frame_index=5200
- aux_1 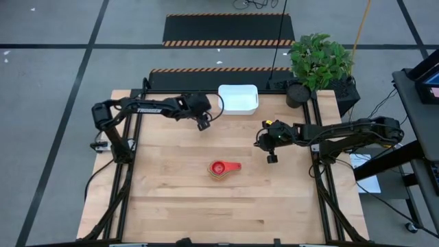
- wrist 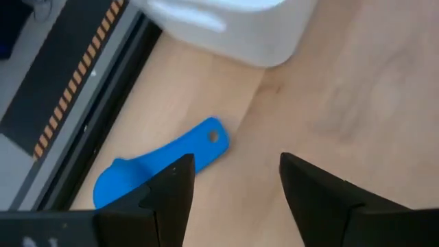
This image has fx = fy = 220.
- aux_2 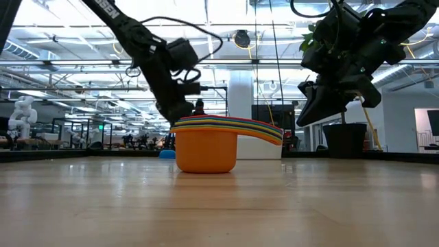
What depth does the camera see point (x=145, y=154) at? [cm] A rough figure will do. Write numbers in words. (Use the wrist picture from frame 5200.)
Nineteen centimetres.

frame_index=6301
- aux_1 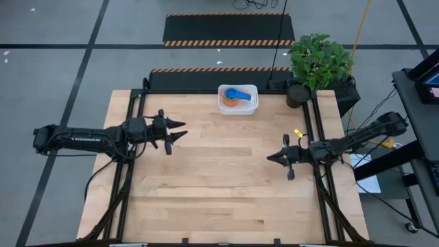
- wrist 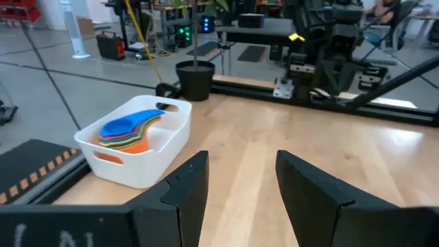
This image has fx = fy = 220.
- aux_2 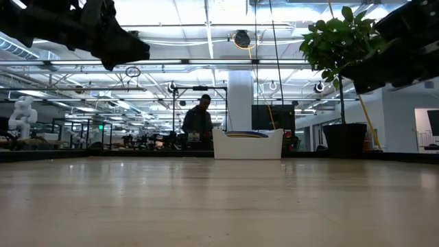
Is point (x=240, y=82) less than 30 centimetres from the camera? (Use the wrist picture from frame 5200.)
Yes.

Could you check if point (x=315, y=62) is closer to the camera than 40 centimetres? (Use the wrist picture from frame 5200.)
Yes.

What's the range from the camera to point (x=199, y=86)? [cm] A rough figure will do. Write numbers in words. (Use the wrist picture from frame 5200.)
Twenty centimetres.

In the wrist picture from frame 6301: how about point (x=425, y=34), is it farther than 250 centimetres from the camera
Yes.

